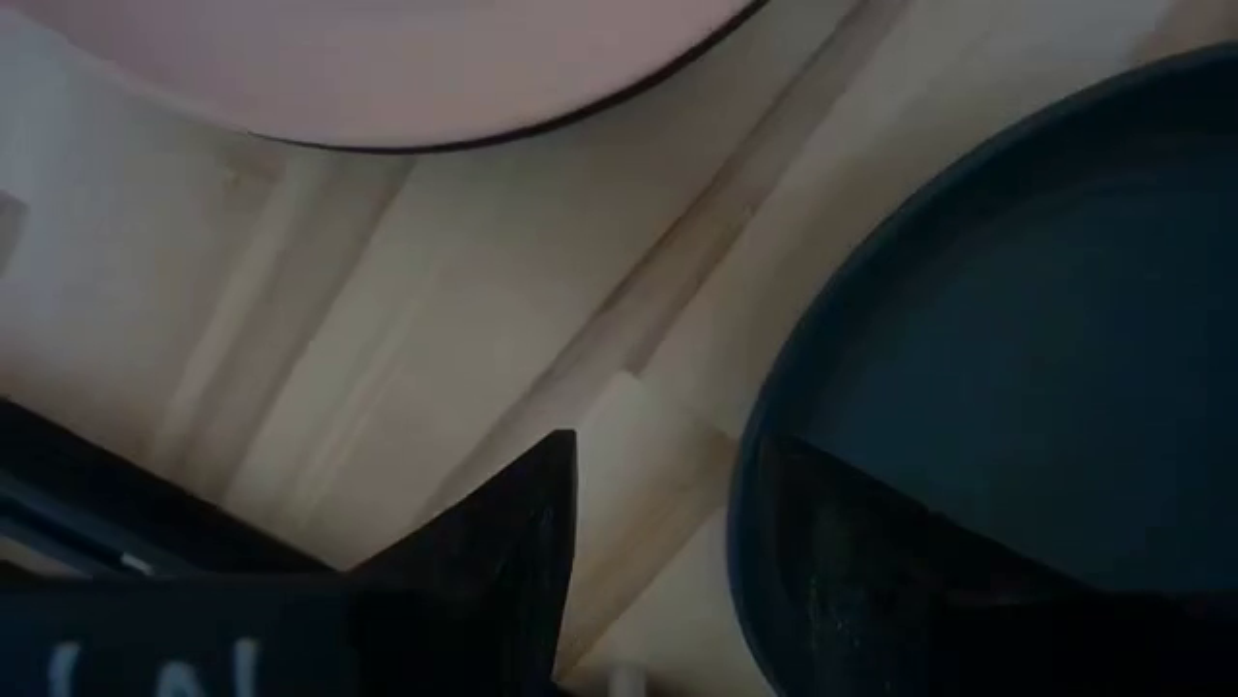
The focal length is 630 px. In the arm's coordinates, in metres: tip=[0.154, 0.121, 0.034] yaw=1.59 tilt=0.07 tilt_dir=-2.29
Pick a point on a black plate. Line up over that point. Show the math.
Black plate: at (1008, 364)
Spot straight below the gripper: (674, 370)
Error right in the image ≈ 0.080 m
Error up in the image ≈ 0.003 m
Image right, in the arm's axes = (cos(yaw), sin(yaw)) = (cos(1.59), sin(1.59)) = (-0.019, 1.000)
Image up, in the arm's axes = (-sin(yaw), cos(yaw)) = (-1.000, -0.019)
Move = error right × image right + error up × image up = 0.080 × (-0.019, 1.000) + 0.003 × (-1.000, -0.019) = (-0.005, 0.080) m
Target = tip + move = (0.154, 0.121) + (-0.005, 0.080) = (0.149, 0.201) m
Length of the move = √((-0.005)² + 0.080²) = 0.080 m
Lined up to begin with (within 0.02 m)? 0.080 ≥ 0.02, so no
